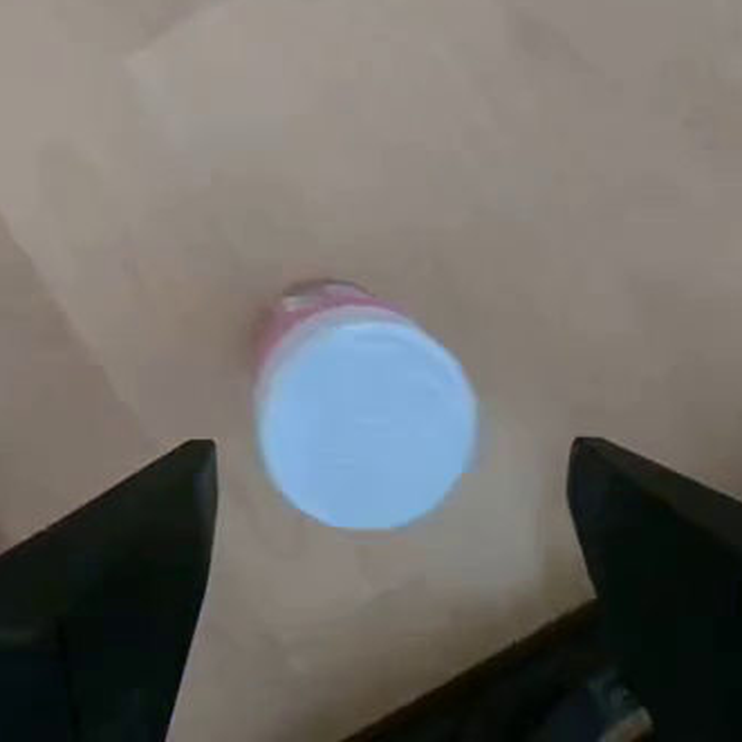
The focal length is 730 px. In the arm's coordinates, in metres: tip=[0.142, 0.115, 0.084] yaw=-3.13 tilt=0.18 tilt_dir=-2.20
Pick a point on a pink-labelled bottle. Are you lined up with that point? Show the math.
Pink-labelled bottle: at (362, 411)
Going straight down, the gripper lands at: (368, 423)
Gap right in the image ≈ -0.001 m
Gap up in the image ≈ 0.002 m
Image right, in the arm's axes = (cos(yaw), sin(yaw)) = (cos(-3.13), sin(-3.13)) = (-1.000, -0.012)
Image up, in the arm's axes = (-sin(yaw), cos(yaw)) = (0.012, -1.000)
Move = gap right × image right + gap up × image up = -0.001 × (-1.000, -0.012) + 0.002 × (0.012, -1.000) = (0.001, -0.002) m
New position = tip + move = (0.142, 0.115) + (0.001, -0.002) = (0.143, 0.113) m
Length of the move = √(0.001² + (-0.002)²) = 0.002 m
Lined up (within 0.02 m)? 0.002 < 0.02, so yes
